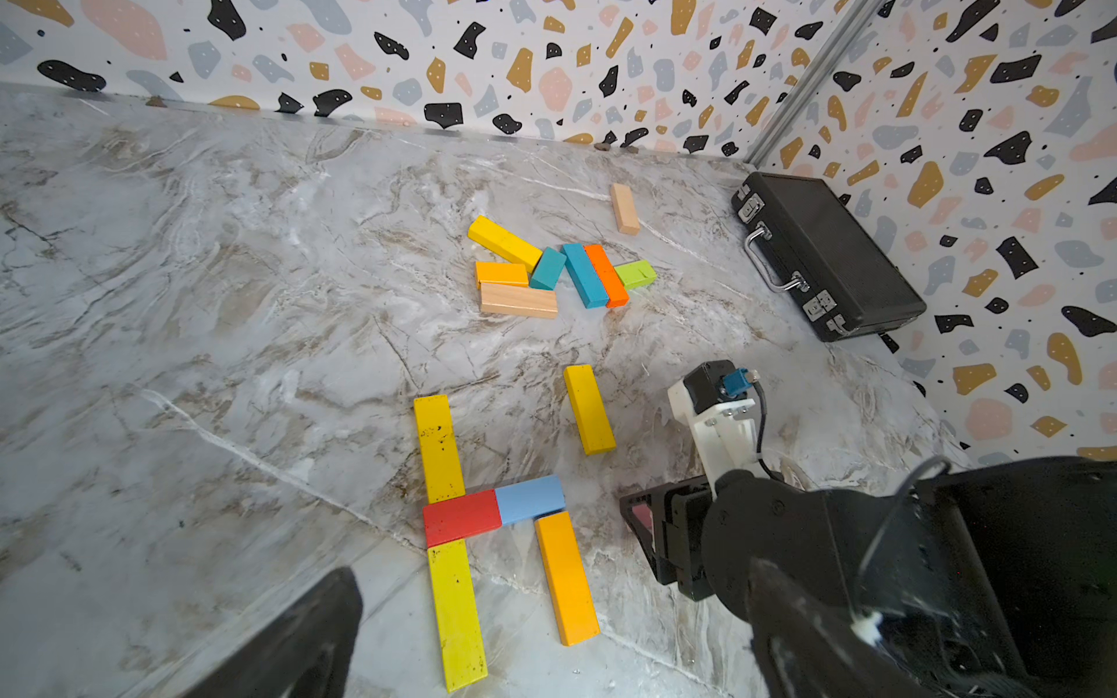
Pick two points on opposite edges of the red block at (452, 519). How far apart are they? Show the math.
True size ~ 5.9 cm
Endpoints: (424, 527), (498, 507)
Size in pixels = sqrt((498 - 424)**2 + (527 - 507)**2) = 77 px
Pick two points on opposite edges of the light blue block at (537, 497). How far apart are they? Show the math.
True size ~ 5.8 cm
Endpoints: (498, 507), (562, 492)
Size in pixels = sqrt((562 - 498)**2 + (507 - 492)**2) = 66 px
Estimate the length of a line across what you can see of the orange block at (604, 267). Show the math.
True size ~ 9.2 cm
Endpoints: (595, 244), (619, 306)
Size in pixels = sqrt((619 - 595)**2 + (306 - 244)**2) = 66 px
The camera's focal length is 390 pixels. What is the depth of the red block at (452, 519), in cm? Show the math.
Distance = focal length * true size / size in pixels = 390 * 5.9 / 77 = 29.9 cm
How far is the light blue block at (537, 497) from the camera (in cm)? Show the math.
Distance = focal length * true size / size in pixels = 390 * 5.8 / 66 = 34.3 cm
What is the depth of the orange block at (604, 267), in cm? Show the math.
Distance = focal length * true size / size in pixels = 390 * 9.2 / 66 = 54.4 cm
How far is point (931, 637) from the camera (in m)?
0.148
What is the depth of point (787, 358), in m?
0.561
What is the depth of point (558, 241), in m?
0.533
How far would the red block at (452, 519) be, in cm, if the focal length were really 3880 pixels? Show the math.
Distance = focal length * true size / size in pixels = 3880 * 5.9 / 77 = 297.3 cm
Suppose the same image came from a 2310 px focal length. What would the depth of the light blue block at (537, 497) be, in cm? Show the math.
Distance = focal length * true size / size in pixels = 2310 * 5.8 / 66 = 203.0 cm
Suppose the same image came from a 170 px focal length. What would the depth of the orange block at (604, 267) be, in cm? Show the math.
Distance = focal length * true size / size in pixels = 170 * 9.2 / 66 = 23.7 cm
